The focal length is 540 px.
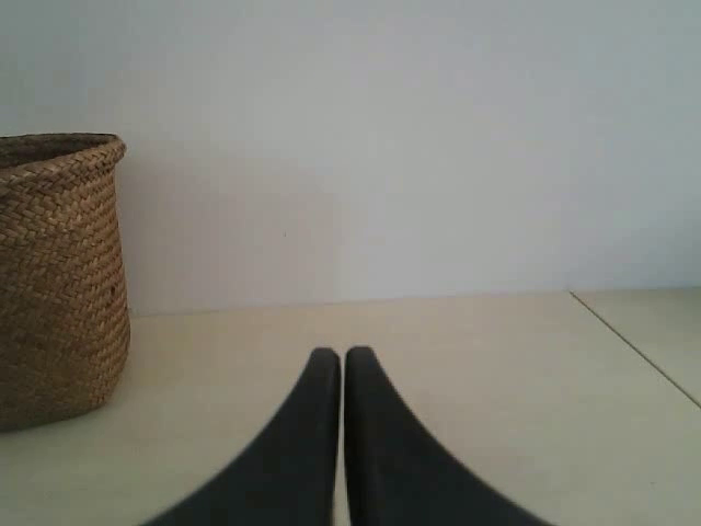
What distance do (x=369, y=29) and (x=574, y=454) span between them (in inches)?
17.62

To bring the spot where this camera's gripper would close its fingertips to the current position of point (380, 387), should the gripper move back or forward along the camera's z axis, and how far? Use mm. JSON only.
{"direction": "back", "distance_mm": 24}

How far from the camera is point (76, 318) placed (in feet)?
1.527

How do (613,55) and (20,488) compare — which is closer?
(20,488)

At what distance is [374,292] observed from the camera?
701 millimetres

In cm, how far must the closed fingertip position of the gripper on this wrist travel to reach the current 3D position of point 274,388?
43.9

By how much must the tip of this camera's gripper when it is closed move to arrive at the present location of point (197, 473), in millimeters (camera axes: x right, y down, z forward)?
(-119, 156, 313)

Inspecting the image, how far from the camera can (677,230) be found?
2.276 feet

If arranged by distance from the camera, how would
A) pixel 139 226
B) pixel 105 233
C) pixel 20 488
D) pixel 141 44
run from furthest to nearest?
pixel 139 226 → pixel 141 44 → pixel 105 233 → pixel 20 488

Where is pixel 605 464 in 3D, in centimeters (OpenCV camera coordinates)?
(20.1, 17.8, 42.7)

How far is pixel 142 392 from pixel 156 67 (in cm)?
33.6

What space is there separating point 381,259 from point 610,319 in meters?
0.281

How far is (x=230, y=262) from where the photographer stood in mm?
671

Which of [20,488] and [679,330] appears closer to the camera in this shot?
[20,488]

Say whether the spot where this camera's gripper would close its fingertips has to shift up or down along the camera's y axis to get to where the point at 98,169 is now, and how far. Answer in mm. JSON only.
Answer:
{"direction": "up", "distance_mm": 89}

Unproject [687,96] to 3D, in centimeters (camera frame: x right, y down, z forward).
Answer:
(39.0, -16.2, 62.8)

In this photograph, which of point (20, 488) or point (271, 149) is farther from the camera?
point (271, 149)

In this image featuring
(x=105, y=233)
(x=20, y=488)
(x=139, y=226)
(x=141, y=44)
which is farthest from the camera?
(x=139, y=226)

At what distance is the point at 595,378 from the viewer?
1.757 ft

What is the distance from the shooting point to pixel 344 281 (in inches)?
27.25

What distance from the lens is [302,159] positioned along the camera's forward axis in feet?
2.056

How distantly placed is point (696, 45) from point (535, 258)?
296 mm

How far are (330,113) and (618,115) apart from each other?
334 mm

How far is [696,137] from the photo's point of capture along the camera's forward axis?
64.8 centimetres

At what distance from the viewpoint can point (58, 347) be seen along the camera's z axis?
46.1cm

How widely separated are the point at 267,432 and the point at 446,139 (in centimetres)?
58.0

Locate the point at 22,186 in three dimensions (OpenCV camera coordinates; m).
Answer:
(-0.239, -0.037, 0.399)
